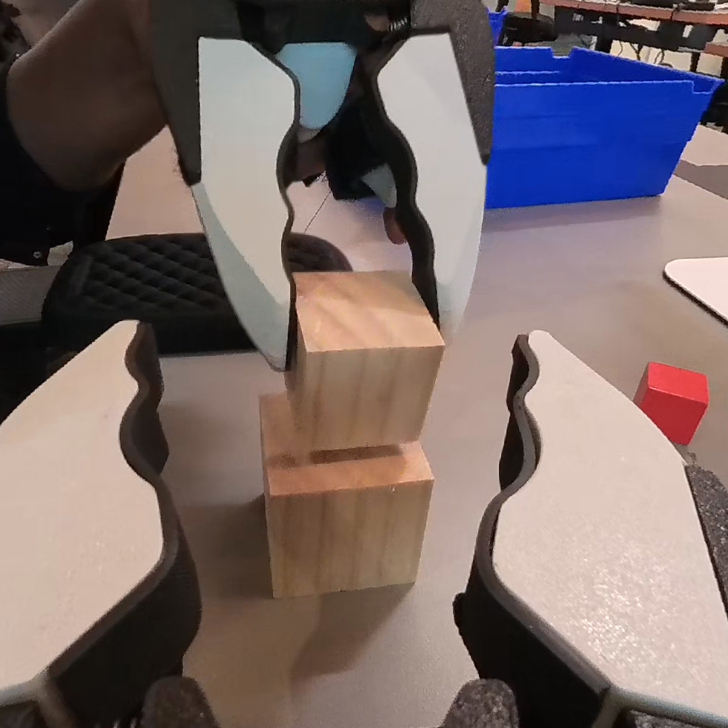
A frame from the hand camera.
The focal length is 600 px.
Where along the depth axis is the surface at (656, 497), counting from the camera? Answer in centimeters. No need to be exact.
8 cm from the camera.
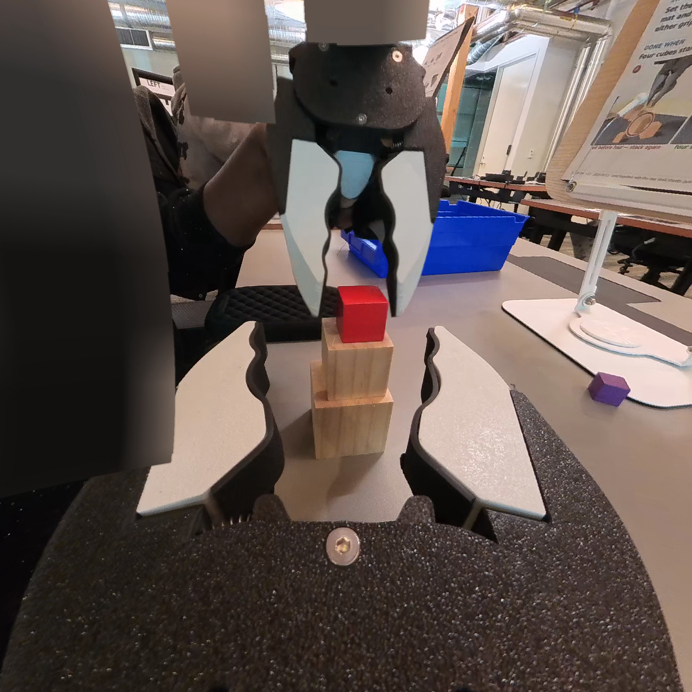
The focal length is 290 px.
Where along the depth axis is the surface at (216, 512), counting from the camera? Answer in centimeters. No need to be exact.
6 cm from the camera.
